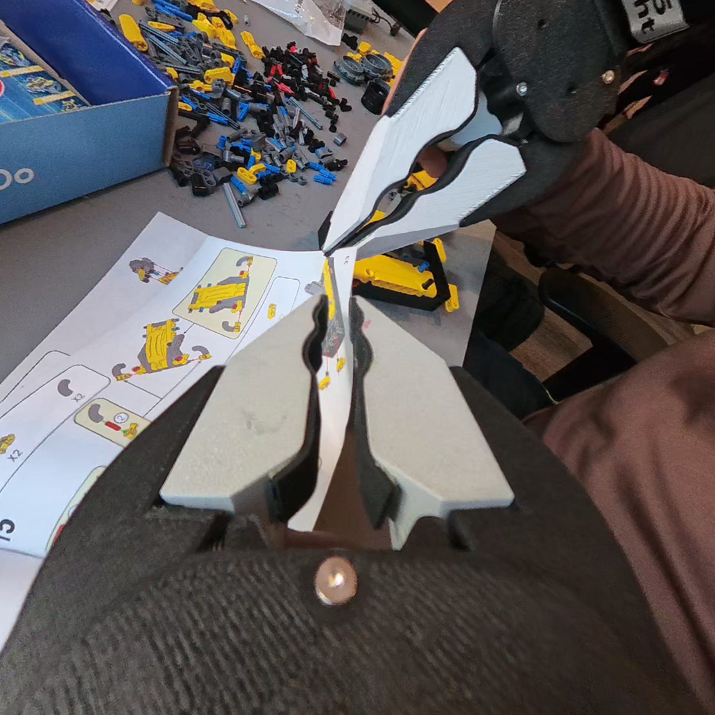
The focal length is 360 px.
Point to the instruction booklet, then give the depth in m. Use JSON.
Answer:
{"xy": [136, 348], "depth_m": 0.169}

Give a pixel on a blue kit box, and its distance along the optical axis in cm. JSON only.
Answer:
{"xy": [31, 156], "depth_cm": 14.8}

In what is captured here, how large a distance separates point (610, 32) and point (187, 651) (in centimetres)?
24.6

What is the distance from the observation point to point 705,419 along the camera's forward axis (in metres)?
0.293

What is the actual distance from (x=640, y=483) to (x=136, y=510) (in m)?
0.350

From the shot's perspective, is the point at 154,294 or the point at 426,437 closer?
the point at 426,437

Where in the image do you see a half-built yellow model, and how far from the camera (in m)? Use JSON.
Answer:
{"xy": [402, 275], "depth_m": 0.258}

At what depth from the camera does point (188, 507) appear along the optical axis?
0.064 m

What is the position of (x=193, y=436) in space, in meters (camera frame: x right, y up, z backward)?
(-0.035, -0.016, -0.075)

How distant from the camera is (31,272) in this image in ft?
0.539

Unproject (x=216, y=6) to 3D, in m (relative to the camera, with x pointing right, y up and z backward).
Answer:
(-0.153, 0.378, -0.346)

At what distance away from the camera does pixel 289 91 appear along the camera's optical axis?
0.337 m

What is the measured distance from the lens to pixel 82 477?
0.455 ft

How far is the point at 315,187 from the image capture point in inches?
11.86

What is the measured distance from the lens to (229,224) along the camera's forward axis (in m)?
0.238

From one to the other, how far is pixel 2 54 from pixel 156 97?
116mm

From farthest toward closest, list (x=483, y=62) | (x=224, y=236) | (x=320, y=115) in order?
(x=320, y=115)
(x=224, y=236)
(x=483, y=62)

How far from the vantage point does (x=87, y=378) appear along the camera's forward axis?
0.152 metres

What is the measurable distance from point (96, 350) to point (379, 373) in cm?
14.3

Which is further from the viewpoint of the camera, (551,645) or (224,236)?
(224,236)
